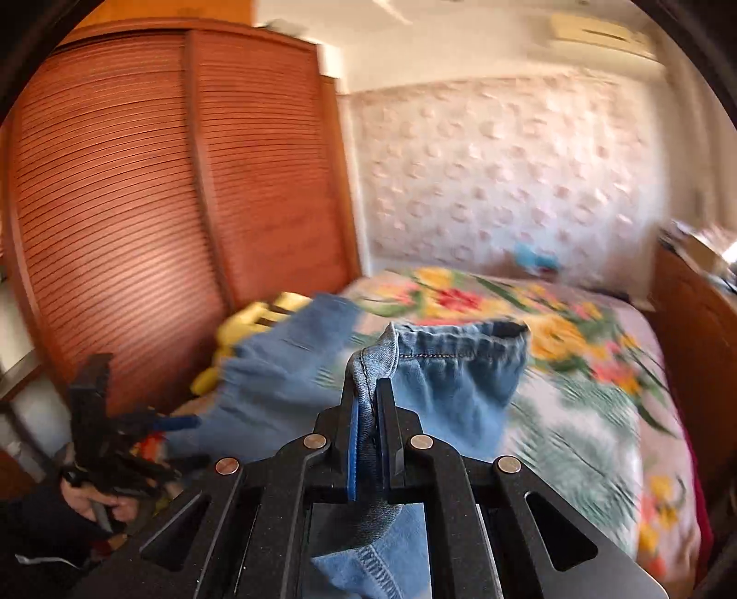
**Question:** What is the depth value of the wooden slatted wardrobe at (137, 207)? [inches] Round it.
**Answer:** 25 in

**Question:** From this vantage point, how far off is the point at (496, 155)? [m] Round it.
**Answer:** 1.59 m

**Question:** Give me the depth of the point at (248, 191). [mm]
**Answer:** 959 mm

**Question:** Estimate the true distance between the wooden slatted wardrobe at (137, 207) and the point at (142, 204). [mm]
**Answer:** 18 mm

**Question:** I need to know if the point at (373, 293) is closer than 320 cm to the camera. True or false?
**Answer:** True

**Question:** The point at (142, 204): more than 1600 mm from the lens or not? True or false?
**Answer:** False

